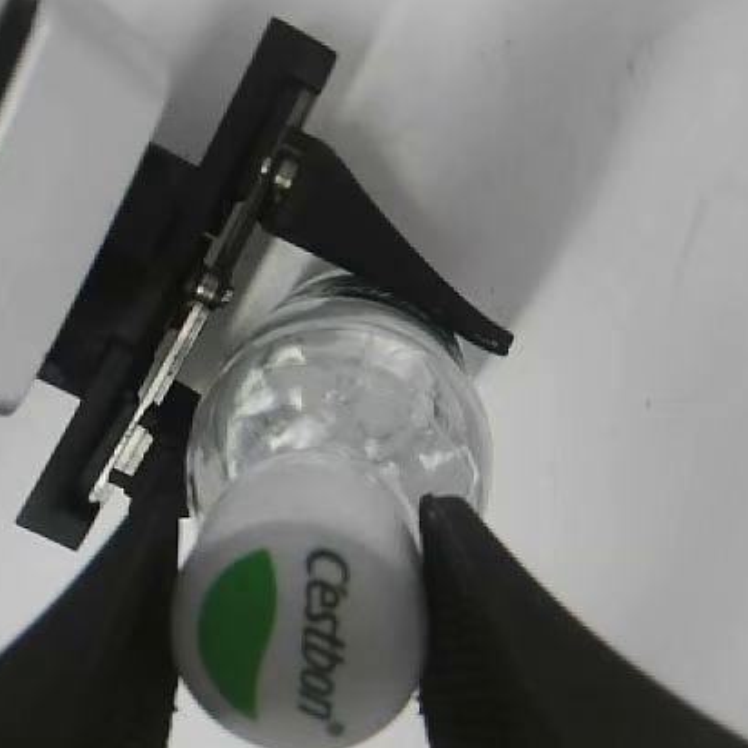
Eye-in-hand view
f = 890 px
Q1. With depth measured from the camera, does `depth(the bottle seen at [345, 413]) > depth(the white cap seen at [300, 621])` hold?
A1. yes

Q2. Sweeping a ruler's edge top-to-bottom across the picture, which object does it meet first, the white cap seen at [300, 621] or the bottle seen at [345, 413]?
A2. the bottle

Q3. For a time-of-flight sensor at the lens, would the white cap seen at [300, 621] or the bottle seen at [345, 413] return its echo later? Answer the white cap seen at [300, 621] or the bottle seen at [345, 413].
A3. the bottle

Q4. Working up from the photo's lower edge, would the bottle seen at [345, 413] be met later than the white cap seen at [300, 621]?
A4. yes

